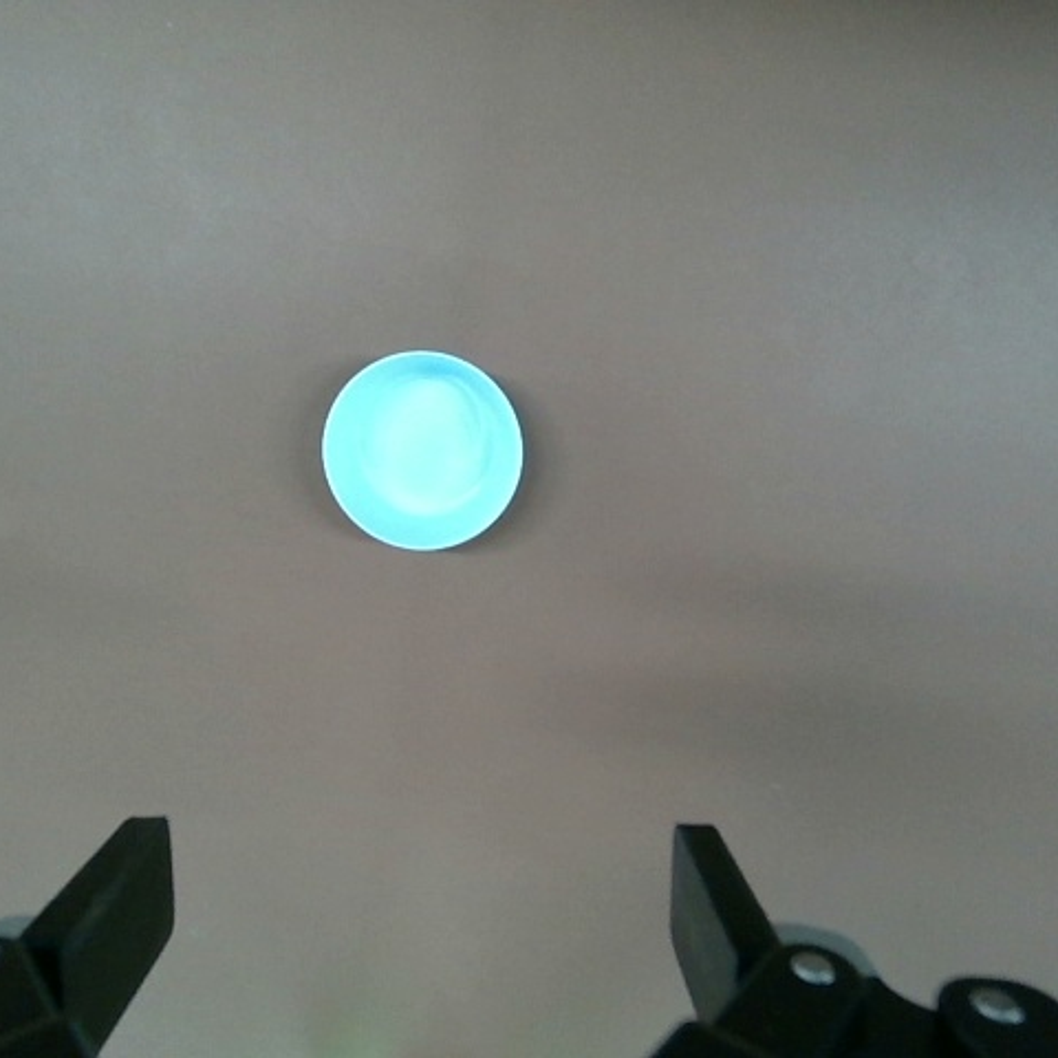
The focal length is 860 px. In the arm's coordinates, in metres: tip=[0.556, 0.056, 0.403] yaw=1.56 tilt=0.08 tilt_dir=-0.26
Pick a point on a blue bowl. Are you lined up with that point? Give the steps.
Blue bowl: pixel (424, 452)
Going straight down, the gripper lands at: (473, 513)
Error right in the image ≈ -0.031 m
Error up in the image ≈ 0.038 m
Image right, in the arm's axes = (cos(yaw), sin(yaw)) = (cos(1.56), sin(1.56)) = (0.011, 1.000)
Image up, in the arm's axes = (-sin(yaw), cos(yaw)) = (-1.000, 0.011)
Move = error right × image right + error up × image up = -0.031 × (0.011, 1.000) + 0.038 × (-1.000, 0.011) = (-0.038, -0.031) m
Target = tip + move = (0.556, 0.056) + (-0.038, -0.031) = (0.518, 0.025) m
Distance to move = √((-0.038)² + (-0.031)²) = 0.049 m
Lined up (within 0.02 m)? 0.049 ≥ 0.02, so no
